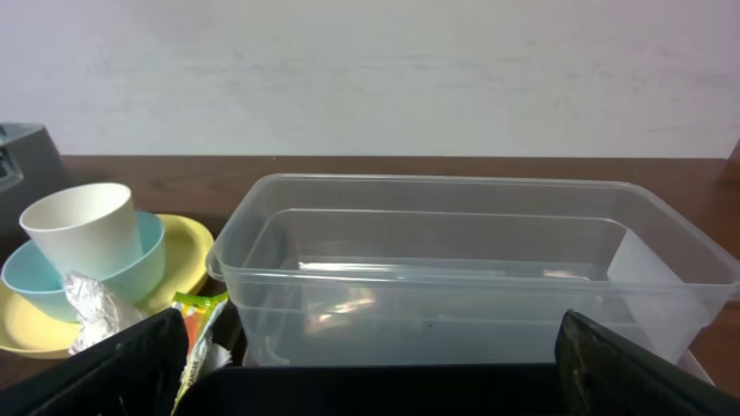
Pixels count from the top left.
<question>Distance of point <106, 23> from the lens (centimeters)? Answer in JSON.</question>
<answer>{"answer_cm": 53.9}</answer>
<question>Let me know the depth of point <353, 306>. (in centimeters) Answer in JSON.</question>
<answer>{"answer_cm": 22.8}</answer>
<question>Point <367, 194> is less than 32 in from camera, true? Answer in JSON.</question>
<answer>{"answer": true}</answer>
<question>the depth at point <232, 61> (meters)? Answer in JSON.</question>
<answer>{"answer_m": 0.560}</answer>
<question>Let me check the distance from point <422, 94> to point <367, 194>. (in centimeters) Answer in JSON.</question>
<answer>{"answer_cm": 31.2}</answer>
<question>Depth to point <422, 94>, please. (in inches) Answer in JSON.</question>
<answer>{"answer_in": 22.7}</answer>
